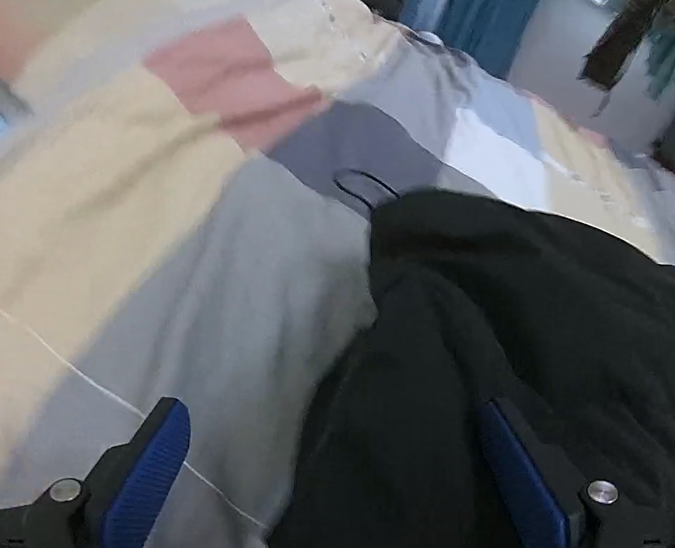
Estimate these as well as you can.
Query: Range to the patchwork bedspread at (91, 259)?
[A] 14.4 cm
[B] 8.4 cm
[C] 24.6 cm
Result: [C] 24.6 cm
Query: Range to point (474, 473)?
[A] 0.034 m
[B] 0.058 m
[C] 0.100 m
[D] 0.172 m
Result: [C] 0.100 m
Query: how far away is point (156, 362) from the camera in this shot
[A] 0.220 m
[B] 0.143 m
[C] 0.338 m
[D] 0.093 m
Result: [A] 0.220 m
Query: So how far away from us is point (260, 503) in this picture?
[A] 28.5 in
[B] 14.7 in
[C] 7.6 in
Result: [C] 7.6 in
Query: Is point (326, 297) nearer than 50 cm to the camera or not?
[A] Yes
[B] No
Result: [A] Yes
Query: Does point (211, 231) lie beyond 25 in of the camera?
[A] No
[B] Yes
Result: [A] No
